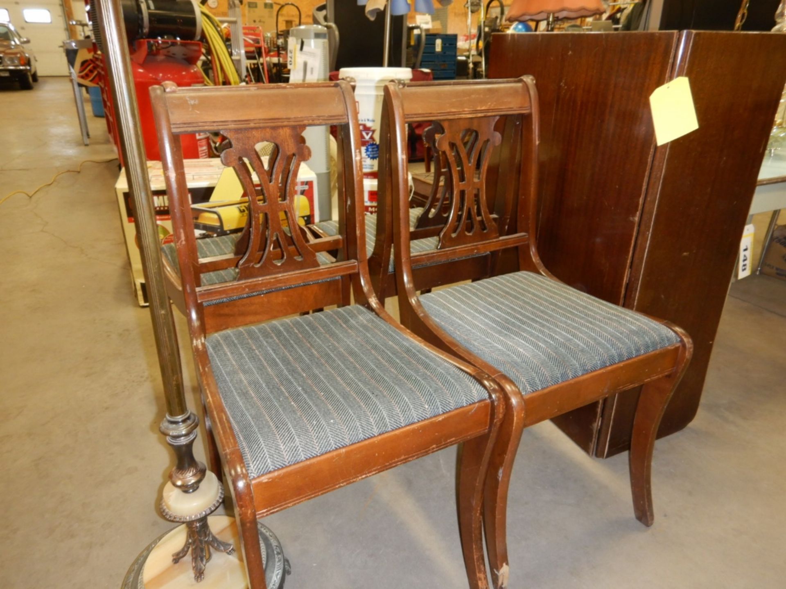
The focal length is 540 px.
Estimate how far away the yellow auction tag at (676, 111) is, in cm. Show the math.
Endpoints: (666, 83), (678, 138)
Actual span ≈ 10.9 cm
Span in the image = √((678 − 666)² + (138 − 83)²) = 56 px
Depth = focal length × actual span / span in the image = 540 × 10.9 / 56 = 105.1 cm
